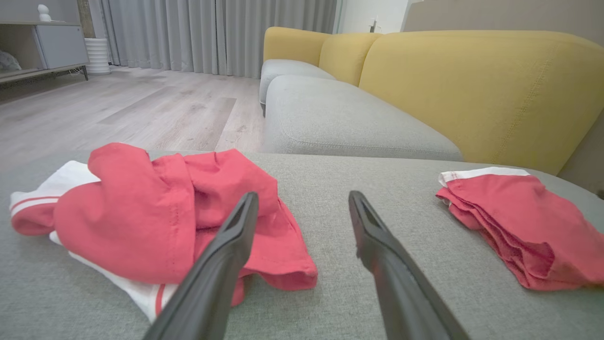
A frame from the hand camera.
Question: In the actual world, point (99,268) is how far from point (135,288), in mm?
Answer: around 41 mm

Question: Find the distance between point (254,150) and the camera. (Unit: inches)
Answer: around 49.0 in

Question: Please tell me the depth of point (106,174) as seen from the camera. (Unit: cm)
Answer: around 16.9 cm

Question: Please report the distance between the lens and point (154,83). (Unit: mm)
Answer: around 2259 mm

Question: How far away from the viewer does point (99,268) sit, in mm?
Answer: around 158 mm

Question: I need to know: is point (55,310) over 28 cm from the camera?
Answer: no

